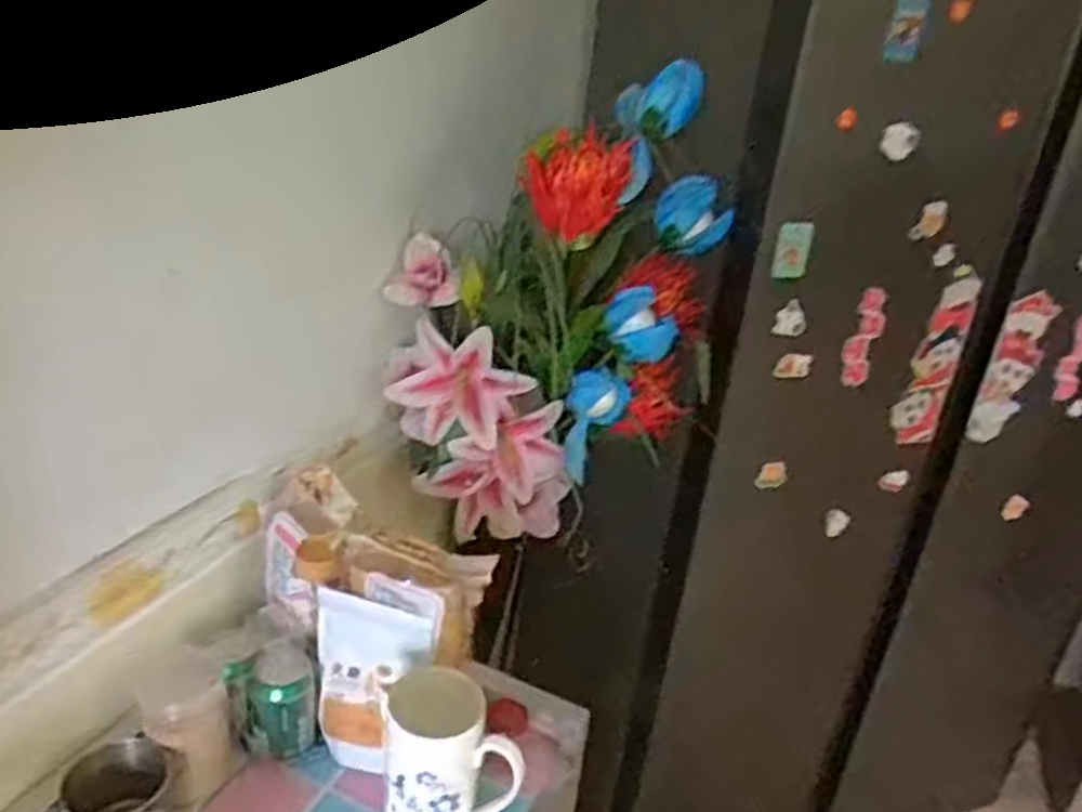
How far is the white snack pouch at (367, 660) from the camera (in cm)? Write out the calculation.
Opposite edges: (375, 601), (375, 774)
Actual span: about 18.5 cm
Span in pixels = 774 - 601 = 173 px
Focal length: about 870 px
Depth = focal length * actual span / span in pixels = 870 * 18.5 / 173 = 93.0 cm
